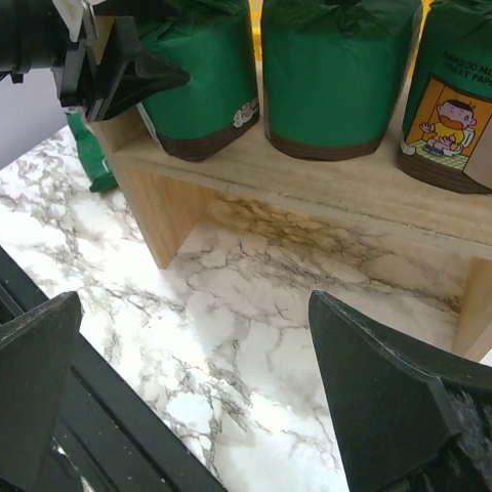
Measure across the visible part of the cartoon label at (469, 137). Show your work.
True span ≈ 5.5 cm
Edge pixels: (456, 170), (486, 98)
Span in the image = √((486 − 456)² + (170 − 98)²) = 78 px
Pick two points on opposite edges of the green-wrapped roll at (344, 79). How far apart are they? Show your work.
True span ≈ 10.5 cm
Edge pixels: (263, 79), (403, 79)
Span in the image = 403 − 263 = 140 px
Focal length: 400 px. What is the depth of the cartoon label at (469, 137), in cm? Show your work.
Distance from the camera = focal length × true span ÷ span in the image = 400 × 5.5 ÷ 78 = 28.2 cm
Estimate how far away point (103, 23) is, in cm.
29.1
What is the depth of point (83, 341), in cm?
53.6
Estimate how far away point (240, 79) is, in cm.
35.2
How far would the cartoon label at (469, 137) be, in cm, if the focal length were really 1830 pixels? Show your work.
Distance from the camera = focal length × true span ÷ span in the image = 1830 × 5.5 ÷ 78 = 129.0 cm
